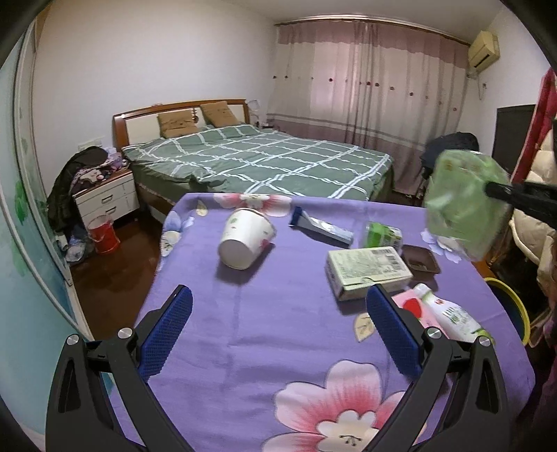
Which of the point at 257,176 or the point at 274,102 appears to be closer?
the point at 257,176

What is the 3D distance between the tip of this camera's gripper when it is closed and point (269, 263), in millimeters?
197

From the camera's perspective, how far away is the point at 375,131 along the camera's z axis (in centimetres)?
251.8

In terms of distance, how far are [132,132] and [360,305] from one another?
2302 millimetres

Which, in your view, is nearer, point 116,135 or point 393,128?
point 116,135

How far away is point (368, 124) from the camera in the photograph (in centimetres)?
253.4

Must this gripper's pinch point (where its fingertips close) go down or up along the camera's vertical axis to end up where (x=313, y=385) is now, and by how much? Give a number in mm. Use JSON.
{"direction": "down", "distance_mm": 122}

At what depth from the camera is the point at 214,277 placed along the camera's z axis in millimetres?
292

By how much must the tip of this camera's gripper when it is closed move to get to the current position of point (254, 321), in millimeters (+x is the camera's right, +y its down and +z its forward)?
(-25, 75, 107)

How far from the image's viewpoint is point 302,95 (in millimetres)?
2840

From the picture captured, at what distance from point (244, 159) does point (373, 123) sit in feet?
6.92

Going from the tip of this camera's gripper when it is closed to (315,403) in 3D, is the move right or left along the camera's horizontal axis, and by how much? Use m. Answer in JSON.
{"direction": "right", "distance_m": 0.039}

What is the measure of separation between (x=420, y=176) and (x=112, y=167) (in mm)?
3507

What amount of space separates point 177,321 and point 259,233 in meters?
0.23

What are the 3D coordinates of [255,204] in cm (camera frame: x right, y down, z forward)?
(-4.4, -5.3, 45.7)

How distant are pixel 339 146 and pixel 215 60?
1961 millimetres

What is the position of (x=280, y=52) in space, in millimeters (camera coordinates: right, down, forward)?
(67, -2917, 2643)

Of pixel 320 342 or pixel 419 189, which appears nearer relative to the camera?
pixel 320 342

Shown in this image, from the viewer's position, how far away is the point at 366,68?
2142 mm

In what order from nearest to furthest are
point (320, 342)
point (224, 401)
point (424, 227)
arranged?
point (224, 401)
point (320, 342)
point (424, 227)

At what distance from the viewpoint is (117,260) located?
50.38 inches

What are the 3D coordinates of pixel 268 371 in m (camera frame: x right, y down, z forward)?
(-0.008, 0.146, 0.184)

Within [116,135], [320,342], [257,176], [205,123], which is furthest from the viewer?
[205,123]

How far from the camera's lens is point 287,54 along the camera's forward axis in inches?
102.33

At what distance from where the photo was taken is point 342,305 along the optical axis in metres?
0.26

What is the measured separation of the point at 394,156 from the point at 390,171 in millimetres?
997

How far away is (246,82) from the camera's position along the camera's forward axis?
2.62 meters
